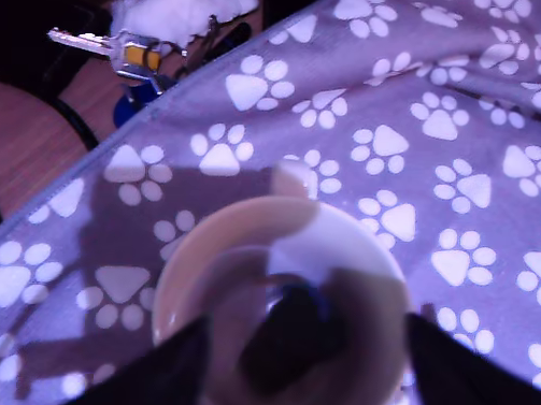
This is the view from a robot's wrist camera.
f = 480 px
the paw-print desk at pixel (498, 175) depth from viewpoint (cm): 26.7
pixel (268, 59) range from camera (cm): 24.5
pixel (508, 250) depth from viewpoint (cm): 24.8
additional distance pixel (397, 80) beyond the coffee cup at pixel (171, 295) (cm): 13.3
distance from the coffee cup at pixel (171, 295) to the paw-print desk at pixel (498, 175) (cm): 19.8
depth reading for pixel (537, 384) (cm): 22.0
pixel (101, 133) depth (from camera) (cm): 27.1
